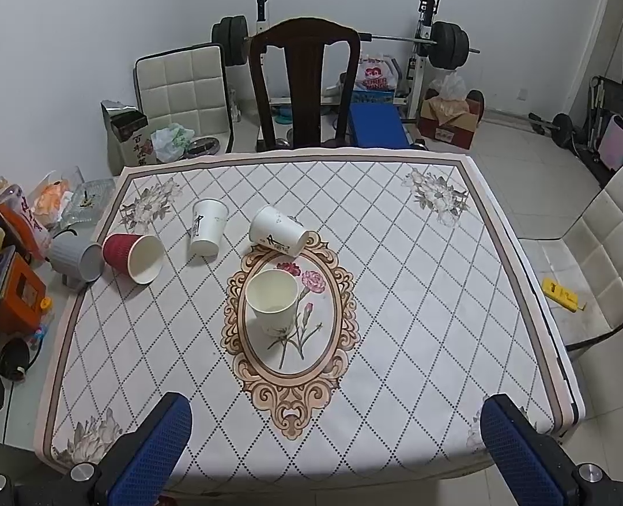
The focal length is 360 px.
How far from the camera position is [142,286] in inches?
23.48

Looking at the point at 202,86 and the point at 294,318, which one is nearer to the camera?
the point at 294,318

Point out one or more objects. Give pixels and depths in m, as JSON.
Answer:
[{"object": "patterned tablecloth", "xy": [425, 308], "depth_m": 0.556}, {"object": "grey mug", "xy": [76, 256], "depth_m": 0.553}, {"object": "white padded chair", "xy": [620, 256], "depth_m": 0.792}, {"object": "red ribbed cup", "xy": [133, 256], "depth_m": 0.561}, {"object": "white paper cup", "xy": [272, 300], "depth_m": 0.479}]

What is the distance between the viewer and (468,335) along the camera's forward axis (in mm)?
521

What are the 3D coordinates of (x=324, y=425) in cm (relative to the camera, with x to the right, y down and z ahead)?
(1.5, 23.1, 43.7)

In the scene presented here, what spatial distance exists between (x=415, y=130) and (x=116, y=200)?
80.01 inches

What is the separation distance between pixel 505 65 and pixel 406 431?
2789 millimetres

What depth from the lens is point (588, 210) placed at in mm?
921

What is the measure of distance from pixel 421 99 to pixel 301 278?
2.074 meters

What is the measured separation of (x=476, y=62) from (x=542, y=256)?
75.58 inches

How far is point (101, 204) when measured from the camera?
73.6 centimetres

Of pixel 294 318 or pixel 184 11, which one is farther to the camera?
pixel 184 11

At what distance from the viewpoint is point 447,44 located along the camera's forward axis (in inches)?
67.85

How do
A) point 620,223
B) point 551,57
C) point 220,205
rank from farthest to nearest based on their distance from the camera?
point 551,57, point 620,223, point 220,205

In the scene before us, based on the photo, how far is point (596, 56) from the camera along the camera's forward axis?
1.865 m

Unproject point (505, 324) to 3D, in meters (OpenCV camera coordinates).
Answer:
(0.330, 0.116, 0.532)

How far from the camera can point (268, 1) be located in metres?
1.832

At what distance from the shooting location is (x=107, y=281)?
60.6cm
